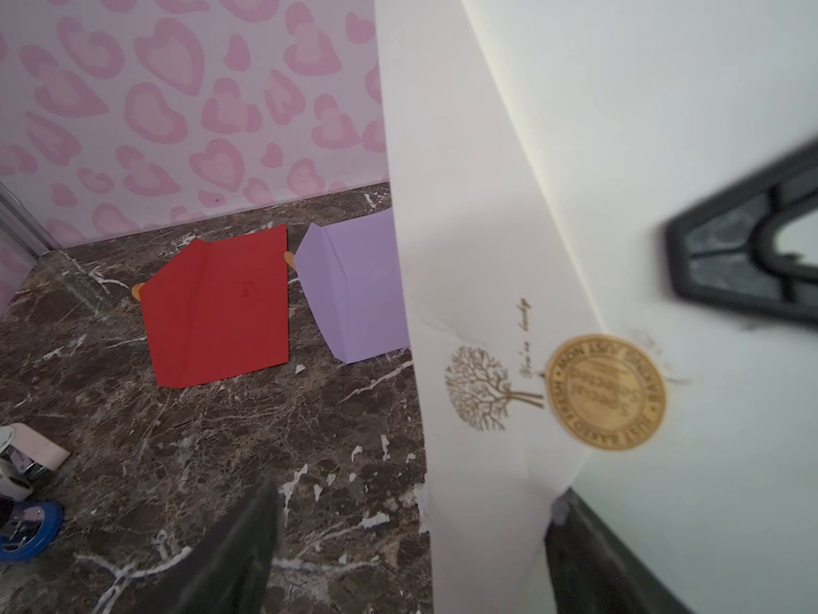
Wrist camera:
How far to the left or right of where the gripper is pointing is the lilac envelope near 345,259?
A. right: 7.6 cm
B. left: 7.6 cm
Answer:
B. left: 7.6 cm
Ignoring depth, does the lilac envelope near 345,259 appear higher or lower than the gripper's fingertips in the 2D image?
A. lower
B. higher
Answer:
B. higher
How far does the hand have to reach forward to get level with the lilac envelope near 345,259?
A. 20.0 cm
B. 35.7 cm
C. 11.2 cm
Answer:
B. 35.7 cm
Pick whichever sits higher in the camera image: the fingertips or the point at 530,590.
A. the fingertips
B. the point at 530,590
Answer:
A. the fingertips
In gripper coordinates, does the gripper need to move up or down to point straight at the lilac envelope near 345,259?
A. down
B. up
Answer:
A. down
